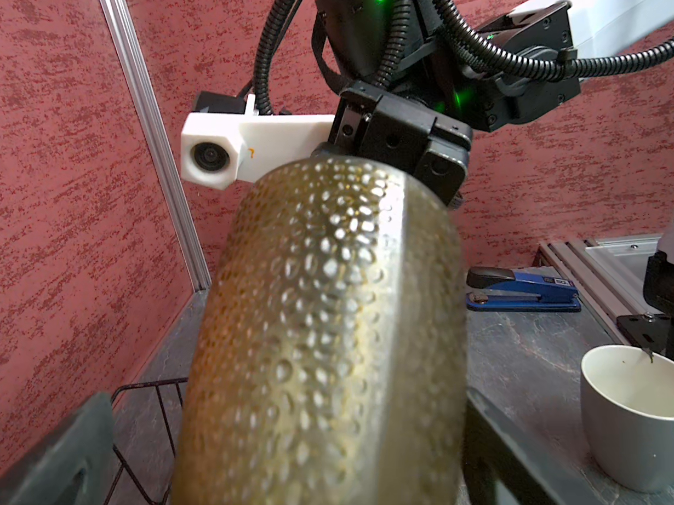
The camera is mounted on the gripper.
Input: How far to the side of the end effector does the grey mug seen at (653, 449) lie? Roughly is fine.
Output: 32 centimetres to the right
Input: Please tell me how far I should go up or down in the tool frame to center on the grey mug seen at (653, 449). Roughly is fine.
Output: 23 centimetres down
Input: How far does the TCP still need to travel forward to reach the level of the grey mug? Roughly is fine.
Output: 13 centimetres
